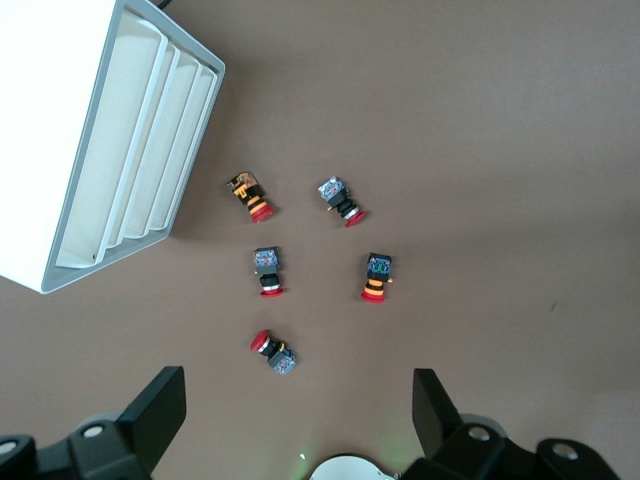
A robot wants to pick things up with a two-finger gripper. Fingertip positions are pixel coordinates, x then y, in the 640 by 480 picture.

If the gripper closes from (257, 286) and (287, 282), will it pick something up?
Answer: Yes

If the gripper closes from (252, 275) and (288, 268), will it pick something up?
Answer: Yes

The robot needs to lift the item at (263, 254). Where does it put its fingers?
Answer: [[254, 273], [285, 270]]

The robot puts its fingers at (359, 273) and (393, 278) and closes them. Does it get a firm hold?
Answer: Yes

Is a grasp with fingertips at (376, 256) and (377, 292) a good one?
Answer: No

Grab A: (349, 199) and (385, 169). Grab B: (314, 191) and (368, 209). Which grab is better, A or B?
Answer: B

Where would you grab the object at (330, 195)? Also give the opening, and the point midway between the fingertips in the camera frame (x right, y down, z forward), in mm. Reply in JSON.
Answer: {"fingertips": [[327, 211], [355, 191]], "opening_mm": 53, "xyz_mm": [28, -67, 608]}

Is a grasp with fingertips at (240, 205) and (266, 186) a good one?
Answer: Yes

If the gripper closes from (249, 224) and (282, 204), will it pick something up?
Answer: Yes

